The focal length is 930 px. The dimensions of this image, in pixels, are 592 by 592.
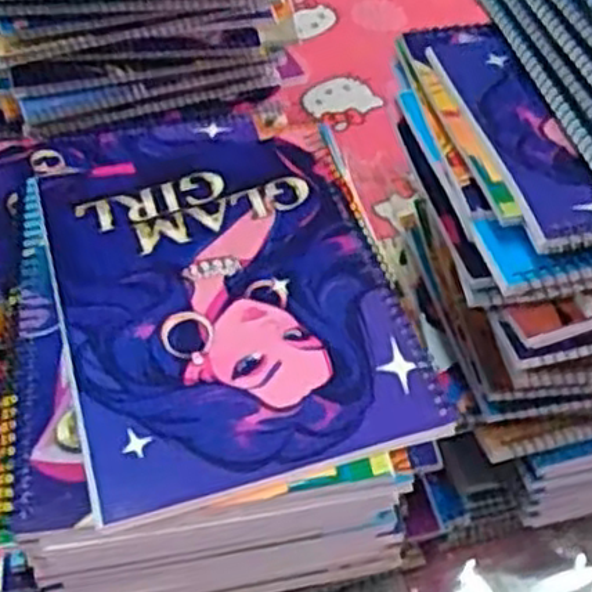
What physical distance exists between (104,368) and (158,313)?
35 millimetres

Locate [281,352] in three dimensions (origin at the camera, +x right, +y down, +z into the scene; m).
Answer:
(-0.006, 0.024, 0.412)

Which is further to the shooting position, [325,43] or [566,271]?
[325,43]

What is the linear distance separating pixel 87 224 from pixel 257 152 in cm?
9.8

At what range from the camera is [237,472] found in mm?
375

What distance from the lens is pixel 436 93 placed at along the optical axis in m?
0.469

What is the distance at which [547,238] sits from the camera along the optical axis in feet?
1.286

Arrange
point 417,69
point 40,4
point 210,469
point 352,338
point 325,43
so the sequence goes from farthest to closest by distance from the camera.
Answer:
point 325,43
point 40,4
point 417,69
point 352,338
point 210,469

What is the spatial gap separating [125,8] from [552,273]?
0.394 meters

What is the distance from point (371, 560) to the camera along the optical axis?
46.2 centimetres

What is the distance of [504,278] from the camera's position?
406mm

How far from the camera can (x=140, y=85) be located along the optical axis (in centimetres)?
69.8

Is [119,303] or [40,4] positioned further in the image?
[40,4]

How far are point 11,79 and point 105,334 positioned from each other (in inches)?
12.83

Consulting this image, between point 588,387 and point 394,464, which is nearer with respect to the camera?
point 394,464

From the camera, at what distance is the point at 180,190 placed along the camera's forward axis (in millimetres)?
479

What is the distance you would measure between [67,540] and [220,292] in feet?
0.412

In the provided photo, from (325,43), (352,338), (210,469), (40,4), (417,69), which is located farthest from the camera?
(325,43)

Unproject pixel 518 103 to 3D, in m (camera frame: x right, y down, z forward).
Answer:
(0.110, -0.096, 0.452)

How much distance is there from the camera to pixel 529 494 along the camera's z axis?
0.528 meters

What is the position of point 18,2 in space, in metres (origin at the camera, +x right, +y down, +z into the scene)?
(-0.190, -0.202, 0.646)

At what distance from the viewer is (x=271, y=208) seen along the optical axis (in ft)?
1.548

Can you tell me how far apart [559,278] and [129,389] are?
192mm
